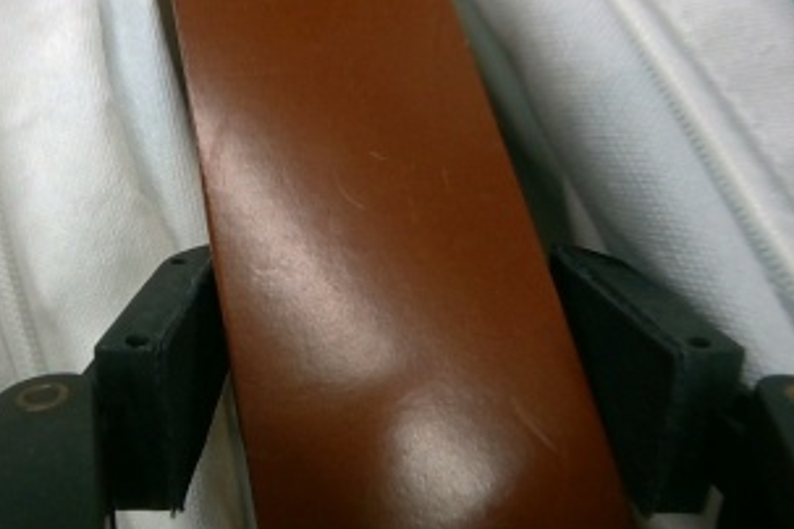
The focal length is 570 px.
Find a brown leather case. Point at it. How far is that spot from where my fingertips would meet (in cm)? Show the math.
Where the fingertips would meet: pixel (382, 281), depth ≈ 11.2 cm
Brown leather case: pixel (428, 451), depth ≈ 7.7 cm
Forward = object depth − fingertip depth = 7.7 − 11.2 = -3.5 cm
Right of the fingertips ≈ 0.4 cm
Down from the fingertips ≈ 2.1 cm
Distance = √(forward² + right² + down²) = √((-3.5)² + 0.4² + 2.1²) = 4.1 cm
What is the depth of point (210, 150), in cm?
8.7
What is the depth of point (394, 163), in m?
0.09
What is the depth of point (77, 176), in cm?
13.5
